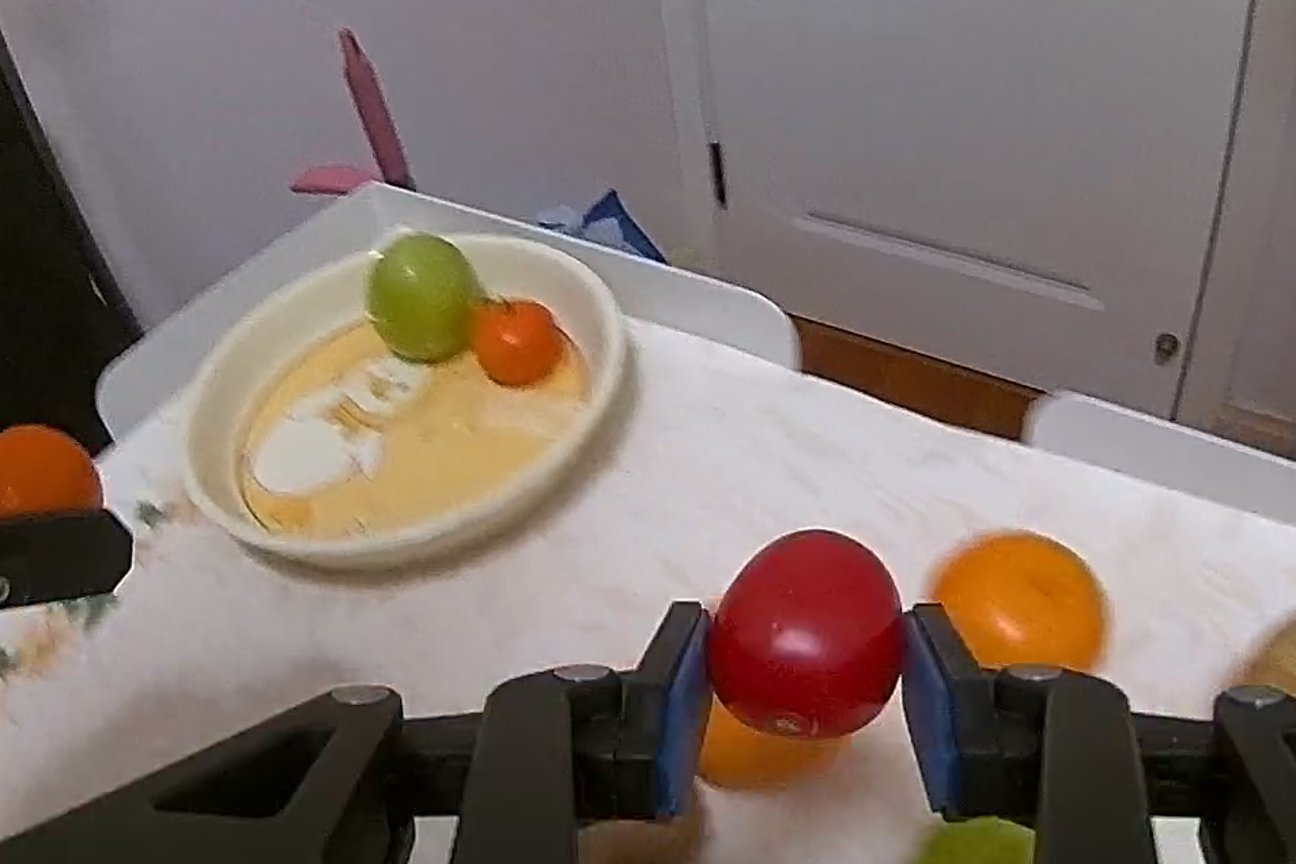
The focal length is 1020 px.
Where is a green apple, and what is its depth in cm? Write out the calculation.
Location: (419, 297)
Edge pixels: (403, 357), (440, 237)
Size in the image = √((440 − 403)² + (357 − 237)²) = 126 px
Actual size ≈ 5.6 cm
Distance from the camera = focal length × actual size / size in the image = 1020 × 5.6 / 126 = 45.3 cm
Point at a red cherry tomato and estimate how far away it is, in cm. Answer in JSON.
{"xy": [804, 634], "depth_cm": 13.2}
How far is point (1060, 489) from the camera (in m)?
0.376
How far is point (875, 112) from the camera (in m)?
1.371
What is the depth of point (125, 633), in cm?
34.0
